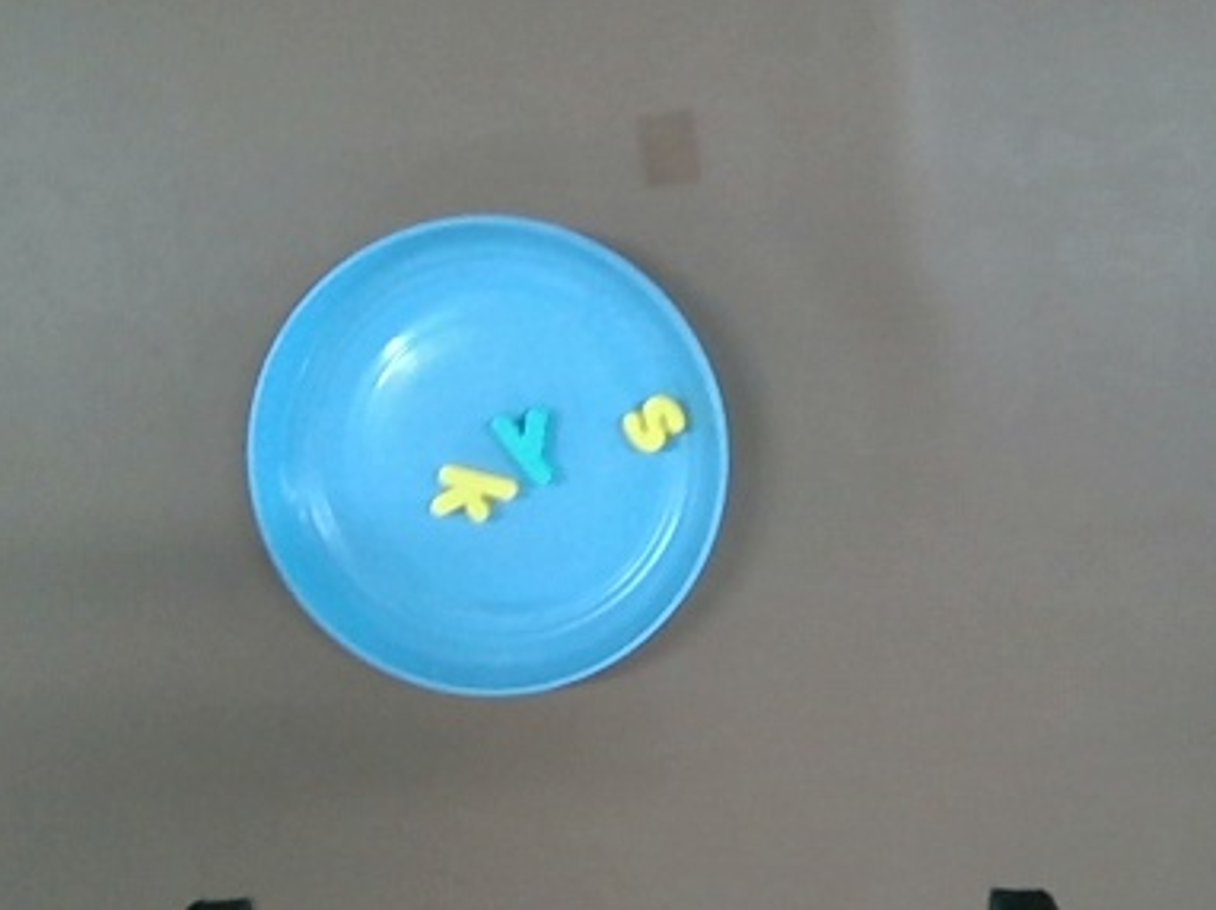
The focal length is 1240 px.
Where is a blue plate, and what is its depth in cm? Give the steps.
Location: (459, 326)
Edge pixels: (249, 456), (727, 456)
Apparent size = 727 - 249 = 478 px
True size ~ 19.8 cm
Distance = focal length * true size / apparent size = 1240 * 19.8 / 478 = 51.4 cm
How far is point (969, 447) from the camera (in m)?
0.53
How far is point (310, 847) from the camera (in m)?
0.55
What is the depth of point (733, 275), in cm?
52.4
